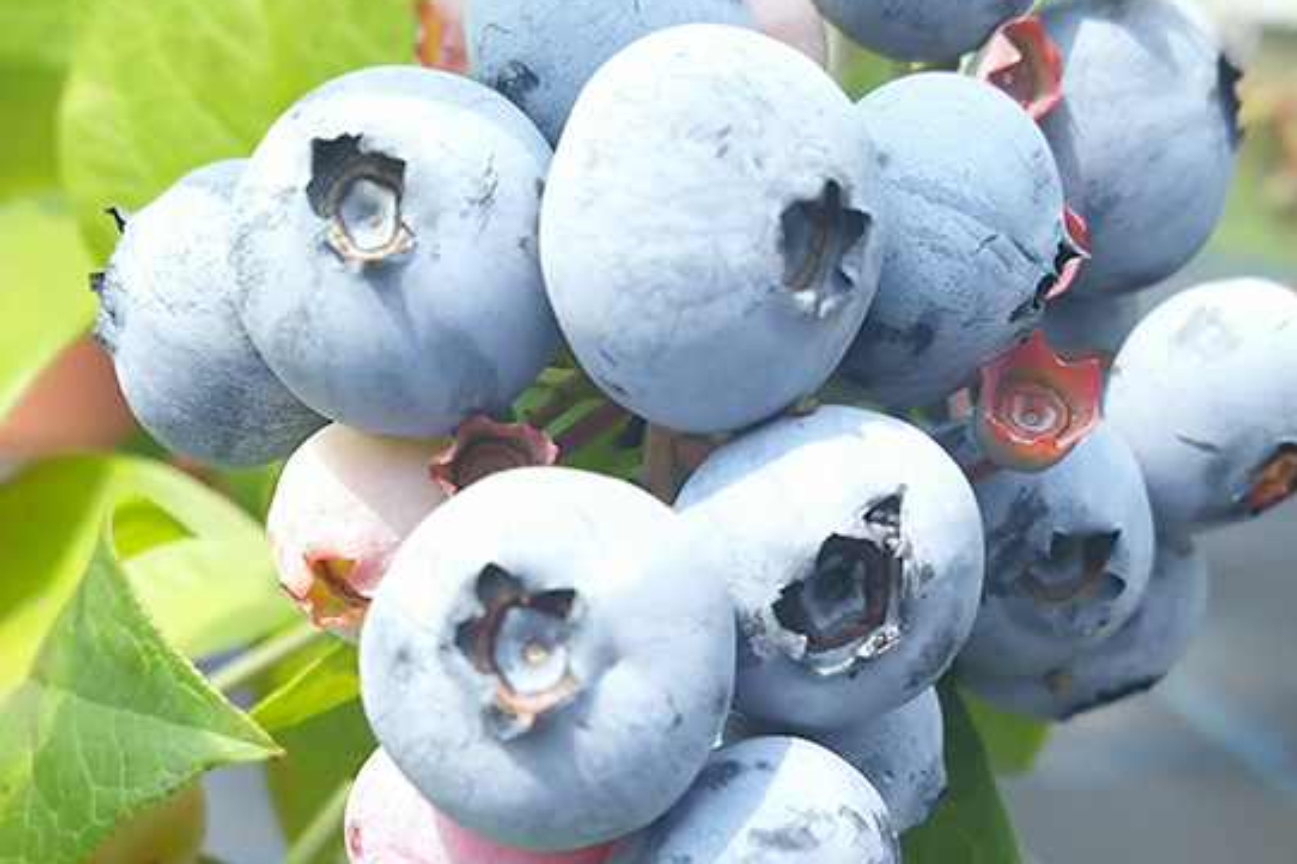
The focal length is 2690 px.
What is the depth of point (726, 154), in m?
0.111
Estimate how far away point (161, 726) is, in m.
0.125
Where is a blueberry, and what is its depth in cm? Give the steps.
Pixel: (709, 228)
Endpoints: (699, 429), (719, 27)
Size in pixels = √((719 - 699)² + (429 - 27)²) = 402 px
Physical size ≈ 1.7 cm
Depth = focal length × physical size / size in pixels = 2690 × 1.7 / 402 = 11.4 cm
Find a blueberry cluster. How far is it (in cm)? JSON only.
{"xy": [728, 376], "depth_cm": 11.4}
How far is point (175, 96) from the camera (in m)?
0.159
